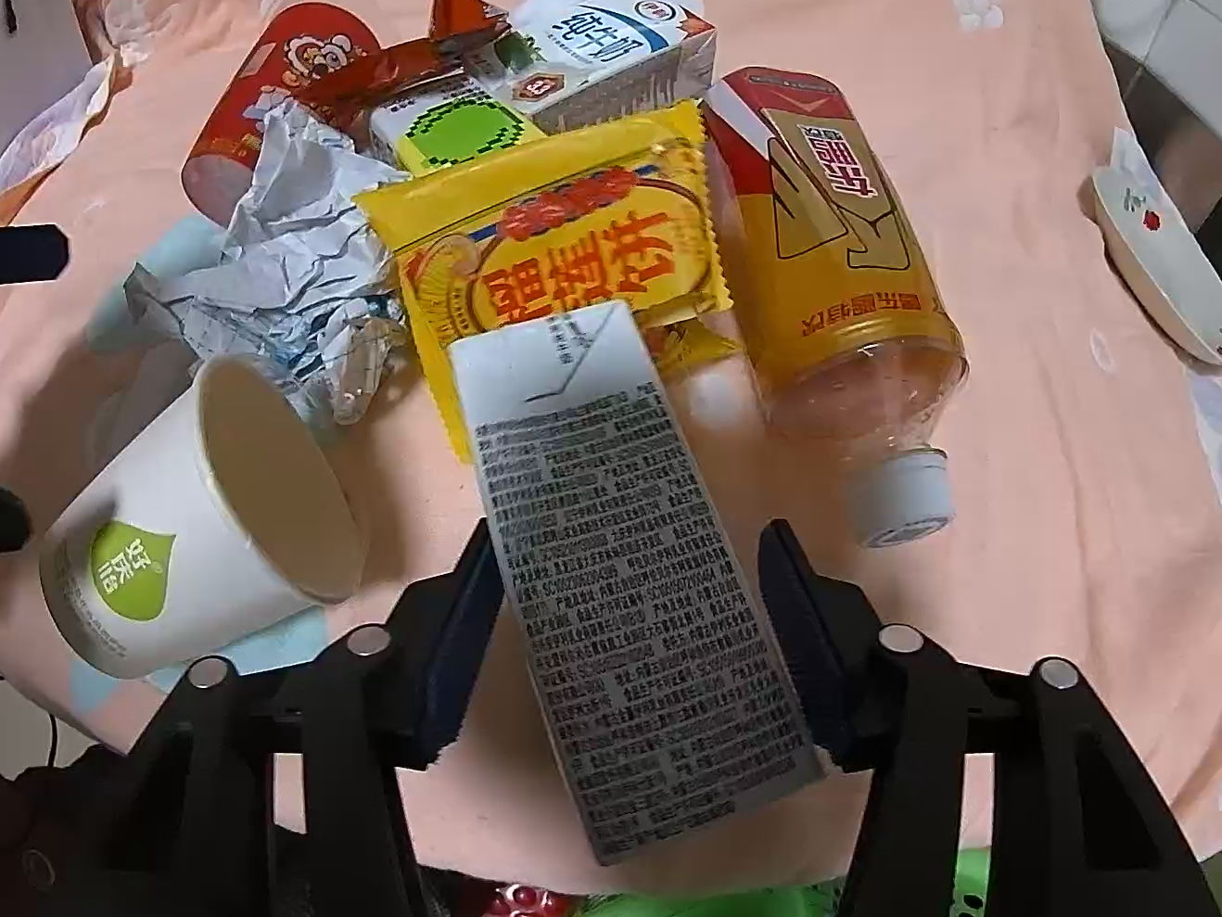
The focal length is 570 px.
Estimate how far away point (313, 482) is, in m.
0.136
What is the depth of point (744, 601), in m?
0.089
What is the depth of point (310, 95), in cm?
18.9
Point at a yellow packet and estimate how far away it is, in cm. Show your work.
Pixel: (591, 215)
Opposite edges: (411, 327), (709, 211)
Apparent size = sqrt((709 - 411)**2 + (327 - 211)**2) = 320 px
True size ~ 8.0 cm
Distance from the camera = focal length * true size / apparent size = 570 * 8.0 / 320 = 14.2 cm
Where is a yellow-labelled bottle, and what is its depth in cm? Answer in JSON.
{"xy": [854, 345], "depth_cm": 13.5}
